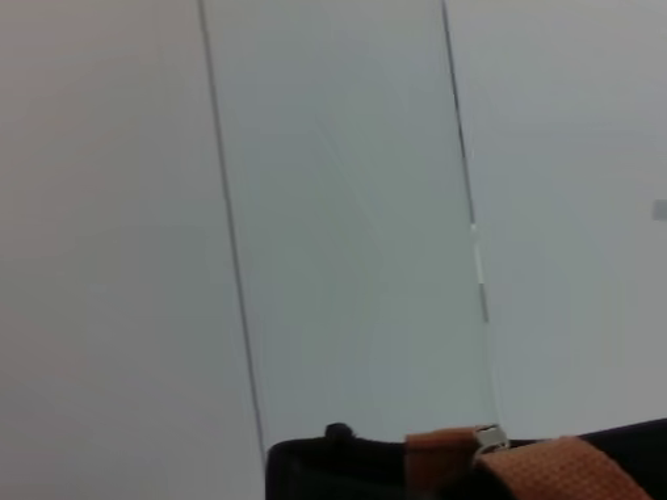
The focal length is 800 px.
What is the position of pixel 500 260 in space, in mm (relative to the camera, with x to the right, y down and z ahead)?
(182, 12, 880)

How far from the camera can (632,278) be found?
0.83 meters

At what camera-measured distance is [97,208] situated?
1.666 ft

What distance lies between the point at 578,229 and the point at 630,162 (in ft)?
0.27

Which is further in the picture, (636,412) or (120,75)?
(636,412)

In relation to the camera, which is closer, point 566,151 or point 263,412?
point 263,412

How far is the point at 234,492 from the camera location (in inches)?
22.90

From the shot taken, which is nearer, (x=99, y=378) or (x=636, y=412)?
(x=99, y=378)

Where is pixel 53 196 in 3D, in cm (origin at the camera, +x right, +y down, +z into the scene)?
(-17.0, -3.3, 48.2)

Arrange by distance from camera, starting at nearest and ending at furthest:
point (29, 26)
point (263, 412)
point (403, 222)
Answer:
1. point (29, 26)
2. point (263, 412)
3. point (403, 222)

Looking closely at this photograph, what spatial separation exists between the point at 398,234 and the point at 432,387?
0.16 meters

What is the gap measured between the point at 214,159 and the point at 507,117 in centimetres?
39.5

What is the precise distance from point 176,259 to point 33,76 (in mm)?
152

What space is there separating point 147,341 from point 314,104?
289mm

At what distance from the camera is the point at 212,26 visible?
0.62m

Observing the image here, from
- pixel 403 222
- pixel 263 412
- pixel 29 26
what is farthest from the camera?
pixel 403 222

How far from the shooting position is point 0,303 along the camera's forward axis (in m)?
0.45

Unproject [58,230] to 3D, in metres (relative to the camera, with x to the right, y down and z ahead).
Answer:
(-0.167, -0.012, 0.483)

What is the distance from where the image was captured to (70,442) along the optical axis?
18.61 inches

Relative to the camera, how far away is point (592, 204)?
84.3 centimetres

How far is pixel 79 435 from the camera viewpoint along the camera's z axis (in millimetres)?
478

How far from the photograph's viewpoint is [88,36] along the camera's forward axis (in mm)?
518

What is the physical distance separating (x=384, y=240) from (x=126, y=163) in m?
0.31
